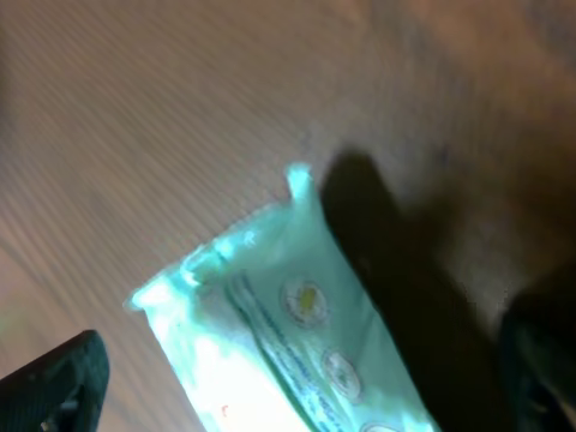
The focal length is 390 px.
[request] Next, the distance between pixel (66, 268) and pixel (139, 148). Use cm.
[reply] 8.2
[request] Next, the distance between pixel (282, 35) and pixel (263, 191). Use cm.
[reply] 4.7
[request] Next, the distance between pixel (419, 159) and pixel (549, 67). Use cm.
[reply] 3.3
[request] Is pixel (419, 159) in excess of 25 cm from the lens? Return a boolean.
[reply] False
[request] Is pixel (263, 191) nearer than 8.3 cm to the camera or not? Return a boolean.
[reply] False
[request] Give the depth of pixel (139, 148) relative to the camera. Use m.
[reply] 0.151
